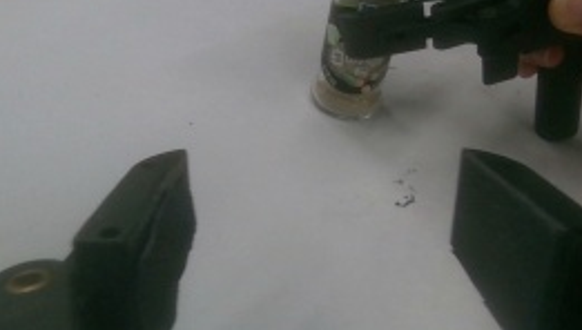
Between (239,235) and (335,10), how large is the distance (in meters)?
0.124

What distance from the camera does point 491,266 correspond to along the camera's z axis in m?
0.086

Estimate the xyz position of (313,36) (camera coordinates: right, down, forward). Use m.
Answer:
(0.016, -0.093, 0.349)

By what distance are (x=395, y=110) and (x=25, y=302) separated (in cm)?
25.4

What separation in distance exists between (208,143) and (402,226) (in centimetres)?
10.2

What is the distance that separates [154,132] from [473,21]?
15.9 centimetres

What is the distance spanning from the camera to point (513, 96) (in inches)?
12.73

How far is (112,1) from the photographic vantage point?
346 millimetres

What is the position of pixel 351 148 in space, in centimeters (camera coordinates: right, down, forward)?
(3.1, -0.9, 25.6)

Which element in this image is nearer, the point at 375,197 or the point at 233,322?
the point at 233,322

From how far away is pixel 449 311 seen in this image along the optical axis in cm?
18.9

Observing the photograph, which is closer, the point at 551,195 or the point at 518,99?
the point at 551,195

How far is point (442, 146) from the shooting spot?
0.269 metres

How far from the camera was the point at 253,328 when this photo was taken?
0.559 ft

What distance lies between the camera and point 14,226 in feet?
0.616

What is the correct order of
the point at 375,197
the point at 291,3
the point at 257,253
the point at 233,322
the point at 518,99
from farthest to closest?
the point at 291,3
the point at 518,99
the point at 375,197
the point at 257,253
the point at 233,322

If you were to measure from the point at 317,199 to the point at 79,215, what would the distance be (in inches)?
4.06

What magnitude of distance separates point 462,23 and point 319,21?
0.170 m

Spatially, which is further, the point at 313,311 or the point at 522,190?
the point at 313,311

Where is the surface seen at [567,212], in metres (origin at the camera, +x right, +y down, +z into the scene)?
(0.041, 0.007, 0.073)

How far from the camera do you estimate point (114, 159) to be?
22.4cm

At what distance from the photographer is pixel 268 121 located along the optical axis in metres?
0.264

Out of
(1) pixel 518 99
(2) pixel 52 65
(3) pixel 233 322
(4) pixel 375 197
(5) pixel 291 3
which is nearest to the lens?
(3) pixel 233 322
